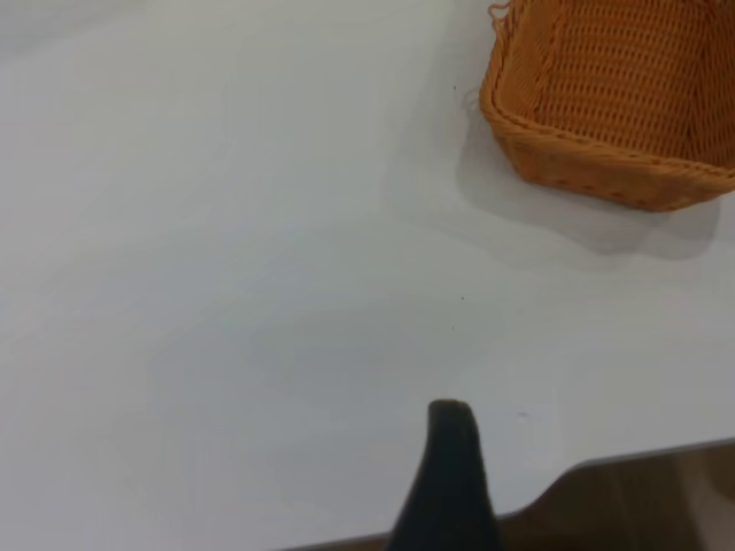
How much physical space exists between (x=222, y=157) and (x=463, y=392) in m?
0.278

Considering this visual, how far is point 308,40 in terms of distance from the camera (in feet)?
2.109

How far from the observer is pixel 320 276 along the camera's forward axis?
0.531m

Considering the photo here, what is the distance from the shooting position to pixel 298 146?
1.931 ft

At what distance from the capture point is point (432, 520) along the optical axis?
88mm

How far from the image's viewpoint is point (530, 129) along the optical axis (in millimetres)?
475

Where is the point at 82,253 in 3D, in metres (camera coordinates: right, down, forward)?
(-0.226, -0.024, 0.547)

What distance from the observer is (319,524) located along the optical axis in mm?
450

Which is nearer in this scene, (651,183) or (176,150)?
(651,183)

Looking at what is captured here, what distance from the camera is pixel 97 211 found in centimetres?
56.5

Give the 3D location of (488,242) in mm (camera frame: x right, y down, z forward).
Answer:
(87, -32, 540)

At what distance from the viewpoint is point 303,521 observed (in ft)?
1.479

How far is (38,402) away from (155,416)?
0.084 meters

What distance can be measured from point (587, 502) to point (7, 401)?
2.693ft

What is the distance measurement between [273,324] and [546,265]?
0.208 m

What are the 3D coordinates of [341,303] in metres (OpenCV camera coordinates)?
(-0.025, 0.015, 0.521)

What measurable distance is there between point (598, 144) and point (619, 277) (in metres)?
0.109

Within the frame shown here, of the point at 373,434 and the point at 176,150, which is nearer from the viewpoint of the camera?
the point at 373,434

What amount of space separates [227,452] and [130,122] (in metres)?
0.305

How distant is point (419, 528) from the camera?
0.283 feet
